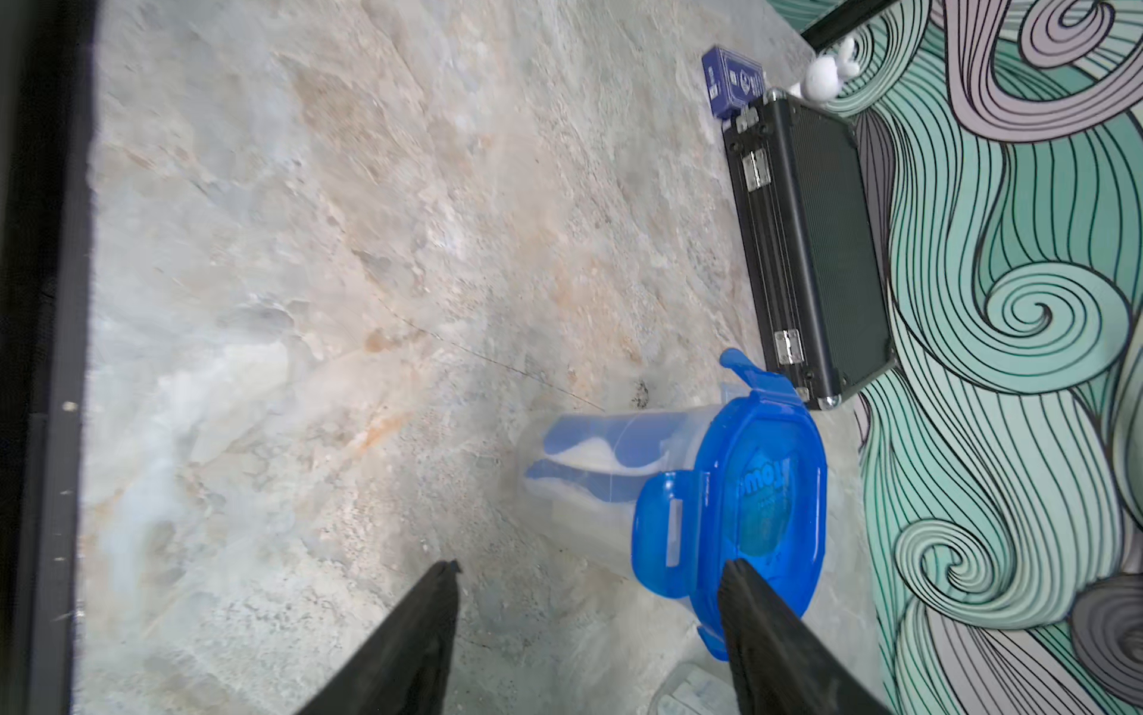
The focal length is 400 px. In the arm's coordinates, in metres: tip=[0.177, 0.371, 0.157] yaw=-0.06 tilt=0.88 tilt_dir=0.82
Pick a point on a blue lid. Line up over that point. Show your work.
Blue lid: pixel (748, 502)
Going straight down, the gripper lands at: (410, 496)
Error right in the picture ≈ 0.077 m
Error up in the picture ≈ 0.011 m
Picture right, in the arm's axes = (cos(yaw), sin(yaw)) = (cos(-0.06), sin(-0.06)) = (0.998, -0.060)
Picture up, in the arm's axes = (-sin(yaw), cos(yaw)) = (0.060, 0.998)
Move = error right × picture right + error up × picture up = 0.077 × (0.998, -0.060) + 0.011 × (0.060, 0.998) = (0.078, 0.006) m
New position = tip + move = (0.177, 0.371) + (0.078, 0.006) = (0.255, 0.377) m
Distance to move = √(0.078² + 0.006²) = 0.078 m
Lined up before the move (within 0.02 m)? 0.078 ≥ 0.02, so no
